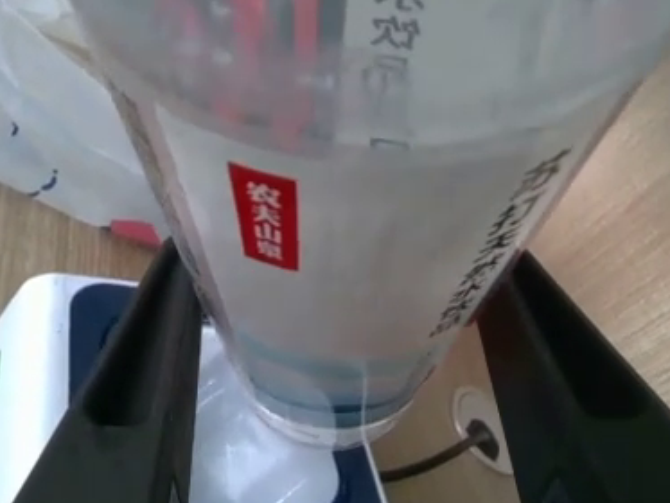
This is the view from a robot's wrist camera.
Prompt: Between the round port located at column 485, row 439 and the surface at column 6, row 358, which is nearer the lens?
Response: the surface at column 6, row 358

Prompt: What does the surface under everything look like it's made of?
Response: Wood or wood-look laminate

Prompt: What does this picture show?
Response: A gripper's two dark fingers are around a clear, tapered cup with Chinese writing and a red label, above a wooden-looking surface with a white and dark blue object and a cable on it.

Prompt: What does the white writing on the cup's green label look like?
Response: The label with white writing is red, not green, and the writing is Chinese characters.

